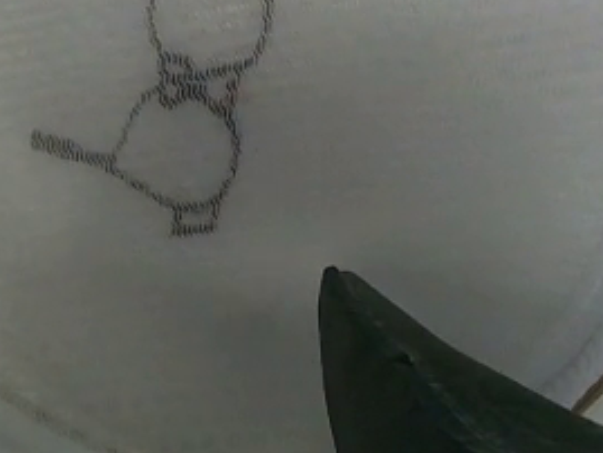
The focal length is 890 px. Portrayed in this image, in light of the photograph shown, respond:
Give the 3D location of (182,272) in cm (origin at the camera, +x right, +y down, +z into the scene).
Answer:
(-2.2, 0.8, 16.1)

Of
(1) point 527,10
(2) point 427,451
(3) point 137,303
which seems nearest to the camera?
(2) point 427,451

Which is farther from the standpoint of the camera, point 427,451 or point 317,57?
point 317,57

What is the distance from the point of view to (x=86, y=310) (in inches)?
6.63

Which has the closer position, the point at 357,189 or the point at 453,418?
the point at 453,418

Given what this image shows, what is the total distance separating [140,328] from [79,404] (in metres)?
0.02

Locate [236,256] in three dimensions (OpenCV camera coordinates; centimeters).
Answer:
(-1.2, 0.5, 15.8)

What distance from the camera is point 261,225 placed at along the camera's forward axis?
0.15 meters

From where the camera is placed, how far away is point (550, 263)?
0.482 ft

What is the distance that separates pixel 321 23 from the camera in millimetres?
148

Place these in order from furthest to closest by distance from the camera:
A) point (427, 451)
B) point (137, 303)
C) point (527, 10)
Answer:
1. point (137, 303)
2. point (527, 10)
3. point (427, 451)

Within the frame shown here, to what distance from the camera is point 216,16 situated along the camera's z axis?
15.0 centimetres

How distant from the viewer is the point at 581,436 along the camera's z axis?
8.5 cm

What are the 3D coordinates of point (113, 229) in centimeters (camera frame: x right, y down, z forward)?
(-3.5, 0.1, 16.4)

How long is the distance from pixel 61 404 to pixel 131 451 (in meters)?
0.02

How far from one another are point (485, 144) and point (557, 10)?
2.3 centimetres

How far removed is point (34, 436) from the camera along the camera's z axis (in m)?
0.17

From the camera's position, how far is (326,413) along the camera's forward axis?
160 mm

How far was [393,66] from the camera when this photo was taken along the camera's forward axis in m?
0.15

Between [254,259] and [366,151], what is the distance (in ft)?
0.09

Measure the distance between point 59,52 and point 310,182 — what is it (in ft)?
0.17

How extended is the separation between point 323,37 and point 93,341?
7.3 centimetres
